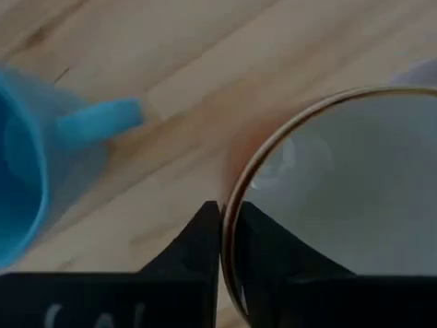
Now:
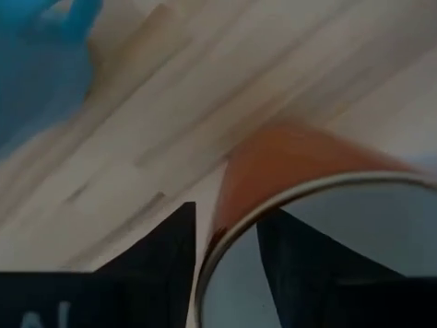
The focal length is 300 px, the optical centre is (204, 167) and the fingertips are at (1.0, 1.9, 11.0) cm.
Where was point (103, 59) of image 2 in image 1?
[116, 148]
